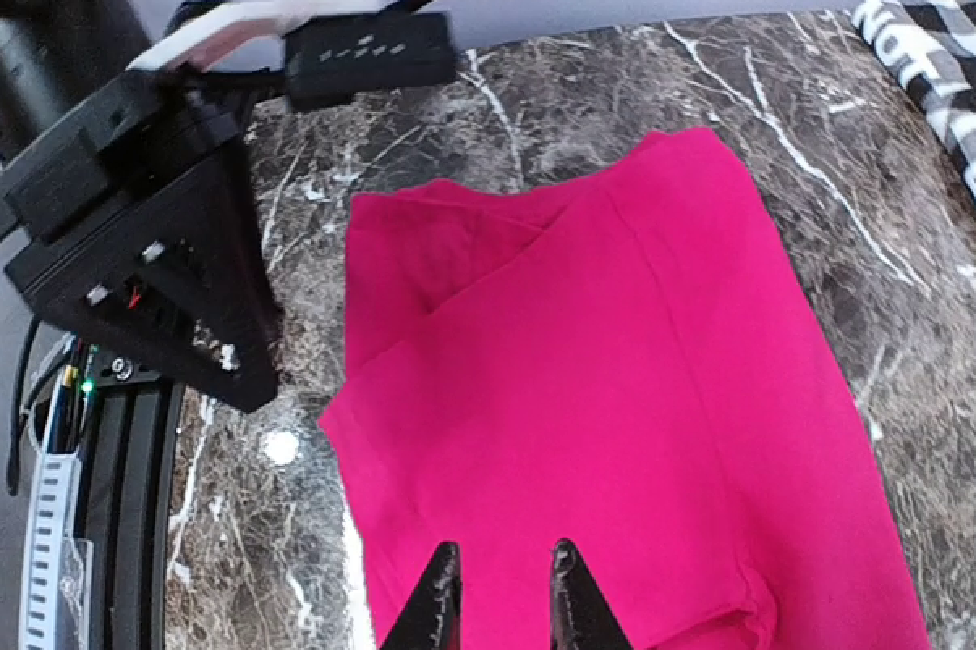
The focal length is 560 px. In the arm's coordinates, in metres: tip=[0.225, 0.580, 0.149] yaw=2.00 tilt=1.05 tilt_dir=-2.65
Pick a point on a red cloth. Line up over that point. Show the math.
Red cloth: at (591, 361)
Going straight down, the gripper lands at: (544, 591)
Gap right in the image ≈ 0.025 m
Gap up in the image ≈ 0.098 m
Image right, in the arm's axes = (cos(yaw), sin(yaw)) = (cos(2.00), sin(2.00)) = (-0.416, 0.909)
Image up, in the arm's axes = (-sin(yaw), cos(yaw)) = (-0.909, -0.416)
Move = gap right × image right + gap up × image up = 0.025 × (-0.416, 0.909) + 0.098 × (-0.909, -0.416) = (-0.099, -0.018) m
Goal = tip + move = (0.225, 0.580) + (-0.099, -0.018) = (0.126, 0.562) m
Length of the move = √((-0.099)² + (-0.018)²) = 0.101 m
Lined up to begin with (within 0.02 m)? 0.101 ≥ 0.02, so no
